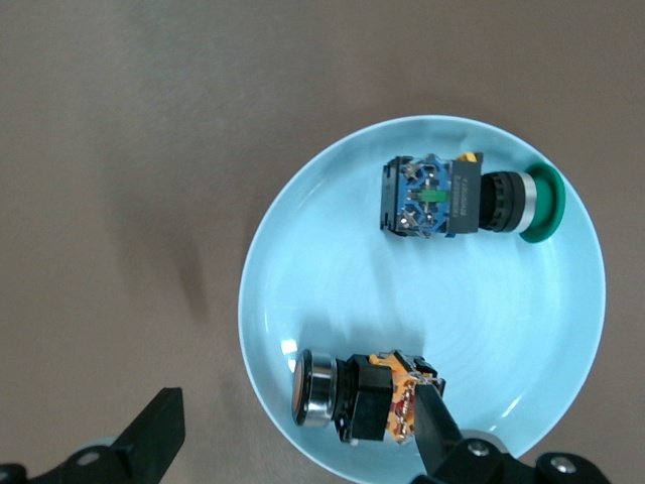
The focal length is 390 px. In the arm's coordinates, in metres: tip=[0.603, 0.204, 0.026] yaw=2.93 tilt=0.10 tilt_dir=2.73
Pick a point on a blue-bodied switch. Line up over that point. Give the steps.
Blue-bodied switch: pixel (460, 197)
Where the gripper would land: (300, 381)
Gap right in the picture ≈ 0.071 m
Gap up in the picture ≈ 0.081 m
Picture right, in the arm's axes = (cos(yaw), sin(yaw)) = (cos(2.93), sin(2.93)) = (-0.978, 0.210)
Picture up, in the arm's axes = (-sin(yaw), cos(yaw)) = (-0.210, -0.978)
Move = gap right × picture right + gap up × picture up = 0.071 × (-0.978, 0.210) + 0.081 × (-0.210, -0.978) = (-0.086, -0.064) m
Target = tip + move = (0.603, 0.204) + (-0.086, -0.064) = (0.517, 0.140) m
Length of the move = √((-0.086)² + (-0.064)²) = 0.107 m
Lined up to begin with (within 0.02 m)? 0.107 ≥ 0.02, so no
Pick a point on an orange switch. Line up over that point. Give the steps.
Orange switch: pixel (356, 398)
Where the gripper would land: (300, 381)
Gap right in the picture ≈ 0.024 m
Gap up in the picture ≈ -0.008 m
Picture right, in the arm's axes = (cos(yaw), sin(yaw)) = (cos(2.93), sin(2.93)) = (-0.978, 0.210)
Picture up, in the arm's axes = (-sin(yaw), cos(yaw)) = (-0.210, -0.978)
Move = gap right × picture right + gap up × picture up = 0.024 × (-0.978, 0.210) + (-0.008) × (-0.210, -0.978) = (-0.022, 0.013) m
Target = tip + move = (0.603, 0.204) + (-0.022, 0.013) = (0.581, 0.217) m
Length of the move = √((-0.022)² + 0.013²) = 0.026 m
Lined up to begin with (within 0.02 m)? 0.026 ≥ 0.02, so no
